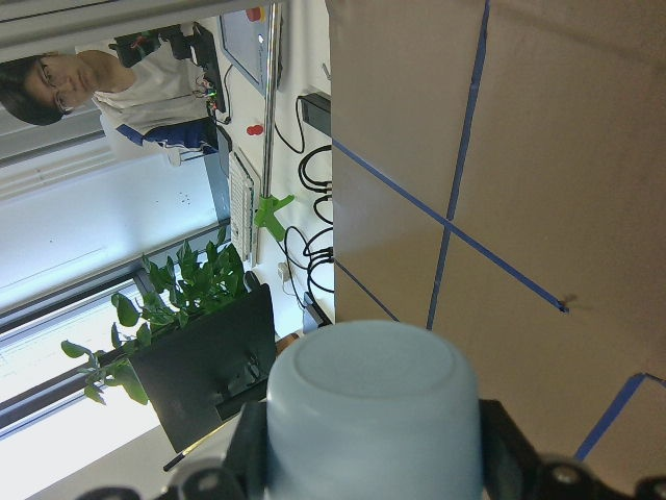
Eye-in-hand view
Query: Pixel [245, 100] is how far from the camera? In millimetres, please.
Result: About 1097 millimetres from the camera.
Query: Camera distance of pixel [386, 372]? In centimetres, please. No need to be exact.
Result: Approximately 13 centimetres.
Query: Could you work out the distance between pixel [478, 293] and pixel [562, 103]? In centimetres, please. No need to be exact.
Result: 25 centimetres or so.
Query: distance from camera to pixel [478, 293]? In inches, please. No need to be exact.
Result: Depth: 23 inches.
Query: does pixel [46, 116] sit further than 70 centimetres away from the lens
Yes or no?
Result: Yes.
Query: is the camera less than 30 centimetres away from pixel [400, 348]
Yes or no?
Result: Yes.
